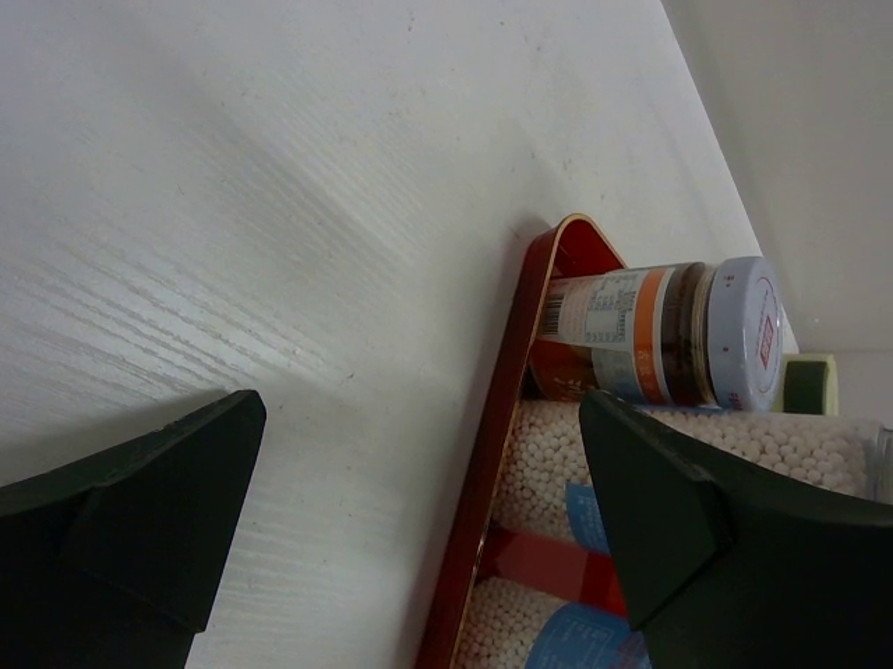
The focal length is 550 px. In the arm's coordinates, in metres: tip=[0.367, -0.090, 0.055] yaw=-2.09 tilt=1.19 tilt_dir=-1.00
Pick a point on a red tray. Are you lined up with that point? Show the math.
Red tray: at (575, 250)
Spot straight below the gripper: (326, 400)
Gap right in the image: about 0.142 m
Gap up in the image: about 0.073 m
Image right, in the arm's axes = (cos(yaw), sin(yaw)) = (cos(-2.09), sin(-2.09)) = (-0.496, -0.868)
Image up, in the arm's axes = (-sin(yaw), cos(yaw)) = (0.868, -0.496)
Move = gap right * image right + gap up * image up = 0.142 * (-0.496, -0.868) + 0.073 * (0.868, -0.496) = (-0.007, -0.159) m
Target = tip + move = (0.367, -0.090) + (-0.007, -0.159) = (0.360, -0.249) m
Distance to move = sqrt((-0.007)^2 + (-0.159)^2) = 0.159 m
Lined up (within 0.02 m)? 0.159 >= 0.02, so no
